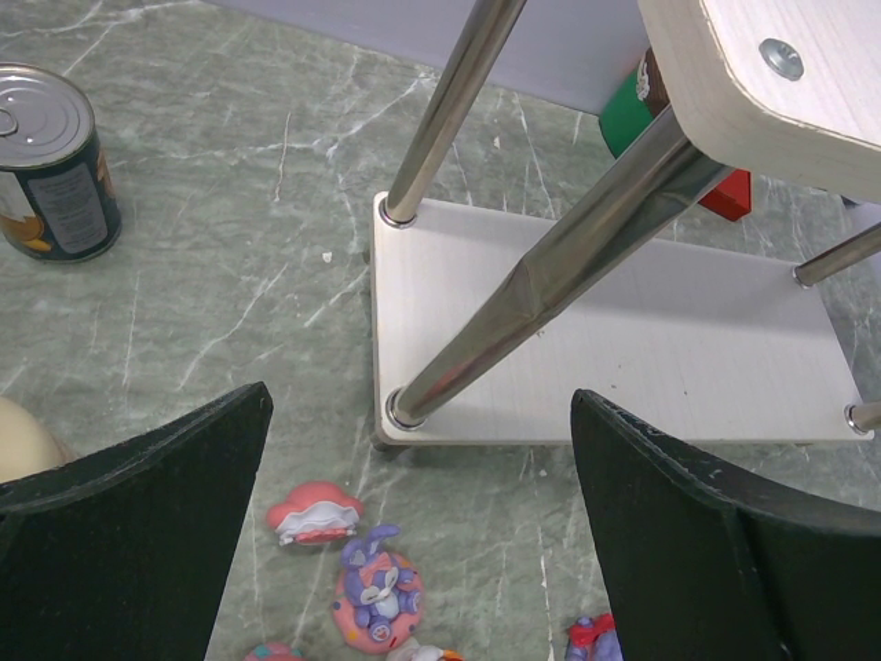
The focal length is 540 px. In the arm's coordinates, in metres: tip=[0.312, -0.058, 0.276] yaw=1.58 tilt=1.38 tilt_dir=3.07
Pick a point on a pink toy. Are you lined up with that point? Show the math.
Pink toy: pixel (317, 515)
Where the gripper would land if lowered straight down: (304, 511)
Gap right in the image ~ 0.008 m
Gap up in the image ~ -0.001 m
Image right, in the arm's axes = (cos(yaw), sin(yaw)) = (cos(1.58), sin(1.58)) = (-0.009, 1.000)
Image up, in the arm's axes = (-sin(yaw), cos(yaw)) = (-1.000, -0.009)
Move = gap right * image right + gap up * image up = 0.008 * (-0.009, 1.000) + (-0.001) * (-1.000, -0.009) = (0.001, 0.008) m
Goal = tip + move = (0.312, -0.058) + (0.001, 0.008) = (0.313, -0.050) m
Length of the move = sqrt(0.001**2 + 0.008**2) = 0.008 m
Lined up (within 0.02 m)? 0.008 < 0.02, so yes
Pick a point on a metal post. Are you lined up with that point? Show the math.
Metal post: pixel (487, 28)
Where the gripper would land if lowered straight down: (304, 511)
Gap right in the image ~ 0.038 m
Gap up in the image ~ 0.214 m
Image right, in the arm's axes = (cos(yaw), sin(yaw)) = (cos(1.58), sin(1.58)) = (-0.009, 1.000)
Image up, in the arm's axes = (-sin(yaw), cos(yaw)) = (-1.000, -0.009)
Move = gap right * image right + gap up * image up = 0.038 * (-0.009, 1.000) + 0.214 * (-1.000, -0.009) = (-0.214, 0.036) m
Goal = tip + move = (0.312, -0.058) + (-0.214, 0.036) = (0.098, -0.022) m
Length of the move = sqrt((-0.214)**2 + 0.036**2) = 0.217 m
Lined up (within 0.02 m)? 0.217 >= 0.02, so no
